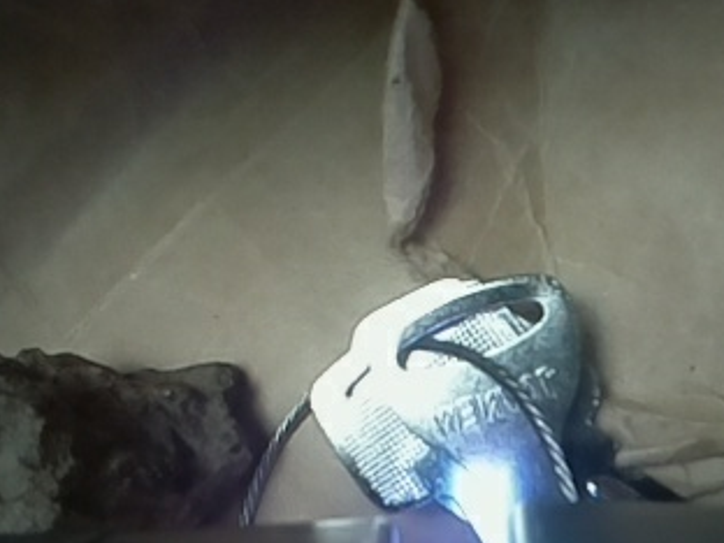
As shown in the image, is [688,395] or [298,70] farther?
[298,70]

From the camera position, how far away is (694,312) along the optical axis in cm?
8.7

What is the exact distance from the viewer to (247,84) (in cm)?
11.2

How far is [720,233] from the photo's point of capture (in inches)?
3.48

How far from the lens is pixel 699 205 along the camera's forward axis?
9.0 centimetres

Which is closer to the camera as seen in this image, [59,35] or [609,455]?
[609,455]

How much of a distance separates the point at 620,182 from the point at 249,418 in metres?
0.056

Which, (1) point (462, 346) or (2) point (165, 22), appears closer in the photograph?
(1) point (462, 346)

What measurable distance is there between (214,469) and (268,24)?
0.208 ft

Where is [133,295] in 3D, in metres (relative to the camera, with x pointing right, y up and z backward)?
(-0.032, -0.003, -0.109)

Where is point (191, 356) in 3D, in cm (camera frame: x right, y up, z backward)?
(-2.3, -1.1, -10.5)

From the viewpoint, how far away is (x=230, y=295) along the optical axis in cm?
10.6

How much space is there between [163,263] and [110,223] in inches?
0.41

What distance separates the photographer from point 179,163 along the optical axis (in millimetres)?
112

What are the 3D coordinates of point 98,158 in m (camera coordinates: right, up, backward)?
(-0.038, 0.016, -0.113)

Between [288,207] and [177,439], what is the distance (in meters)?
0.035

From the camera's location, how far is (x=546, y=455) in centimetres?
8.0

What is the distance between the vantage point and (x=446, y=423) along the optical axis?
0.082 metres

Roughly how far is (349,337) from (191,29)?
0.051 meters

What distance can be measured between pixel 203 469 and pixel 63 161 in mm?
51

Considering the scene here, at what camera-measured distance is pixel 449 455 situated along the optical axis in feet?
0.270
